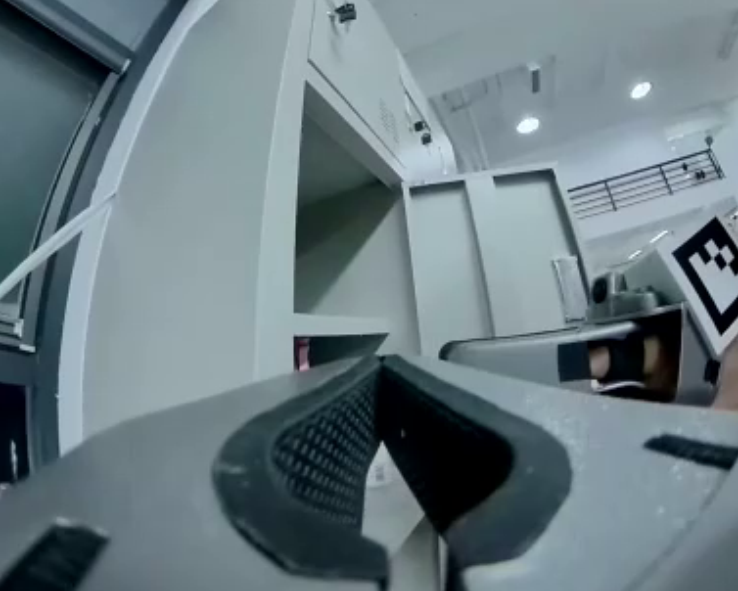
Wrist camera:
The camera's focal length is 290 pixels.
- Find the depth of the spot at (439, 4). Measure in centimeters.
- Maybe 119.2 cm.
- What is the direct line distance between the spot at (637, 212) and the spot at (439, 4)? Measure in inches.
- ~213.4 in
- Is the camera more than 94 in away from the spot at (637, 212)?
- Yes.
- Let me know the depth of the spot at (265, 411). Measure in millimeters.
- 74 mm.
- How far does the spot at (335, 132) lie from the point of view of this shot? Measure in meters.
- Close to 0.307 m.
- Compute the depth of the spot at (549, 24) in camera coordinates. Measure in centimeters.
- It's roughly 123.6 cm from the lens.
